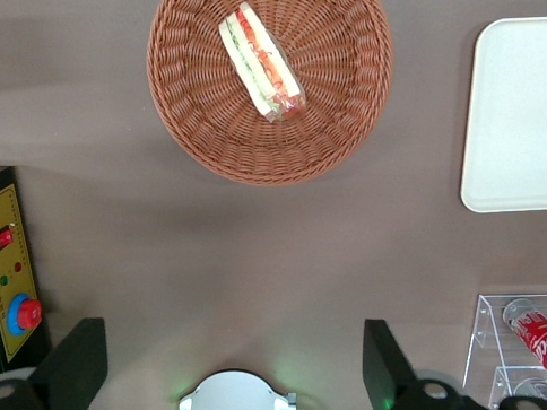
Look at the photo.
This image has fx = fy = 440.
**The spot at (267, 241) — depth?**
approx. 66.6cm

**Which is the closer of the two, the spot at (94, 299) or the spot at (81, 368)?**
the spot at (81, 368)

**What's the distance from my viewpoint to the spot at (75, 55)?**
approx. 56.2cm

